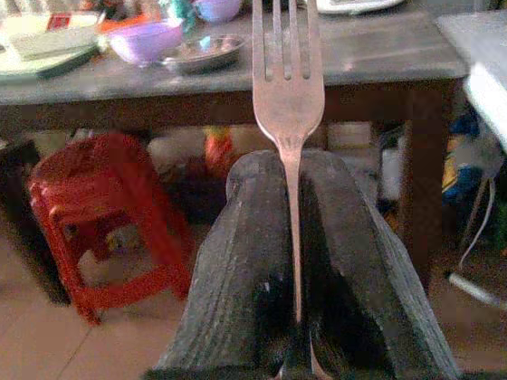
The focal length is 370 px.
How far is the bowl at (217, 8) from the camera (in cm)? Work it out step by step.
Physical size ≈ 13.0 cm
Edges: (198, 13), (242, 3)
Size in pixels = √((242 − 198)² + (13 − 3)²) = 45 px
Distance = focal length × physical size ÷ size in pixels = 370 × 13.0 ÷ 45 = 106.9 cm
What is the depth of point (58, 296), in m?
1.17
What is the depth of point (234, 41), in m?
0.68
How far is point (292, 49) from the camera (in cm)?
12.3
